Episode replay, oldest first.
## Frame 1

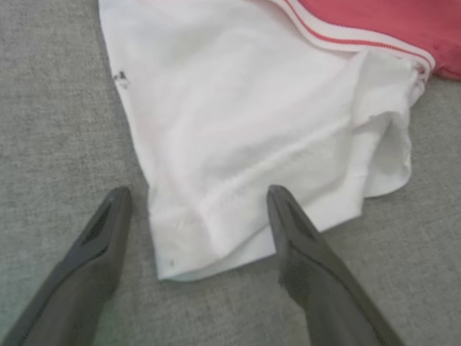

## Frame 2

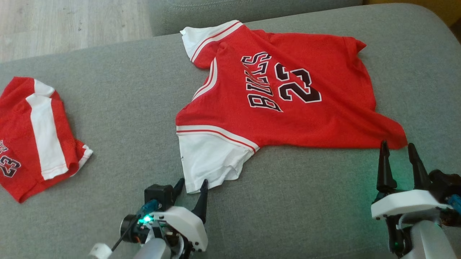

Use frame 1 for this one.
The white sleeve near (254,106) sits 12.5 centimetres from the camera.
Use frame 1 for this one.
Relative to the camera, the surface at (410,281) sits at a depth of 12.3 centimetres.
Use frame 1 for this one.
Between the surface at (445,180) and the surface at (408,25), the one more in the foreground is the surface at (445,180).
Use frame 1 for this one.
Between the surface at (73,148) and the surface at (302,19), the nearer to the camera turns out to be the surface at (73,148).
